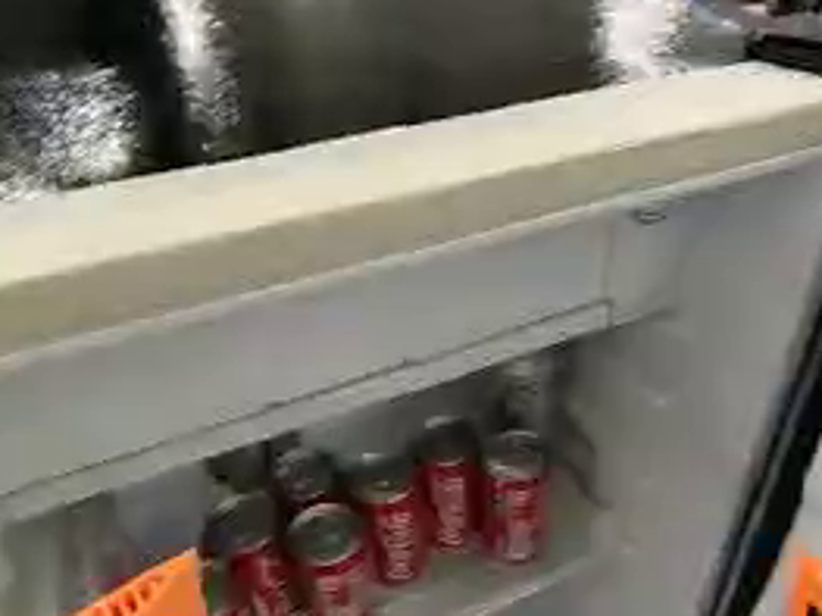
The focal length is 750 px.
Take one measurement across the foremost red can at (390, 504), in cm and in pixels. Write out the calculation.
Actual size ≈ 10.6 cm
Endpoints: (376, 454), (412, 581)
Size in pixels = sqrt((412 - 376)^2 + (581 - 454)^2) = 132 px
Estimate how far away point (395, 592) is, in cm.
58.6
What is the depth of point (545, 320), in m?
0.433
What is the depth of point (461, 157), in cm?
24.8
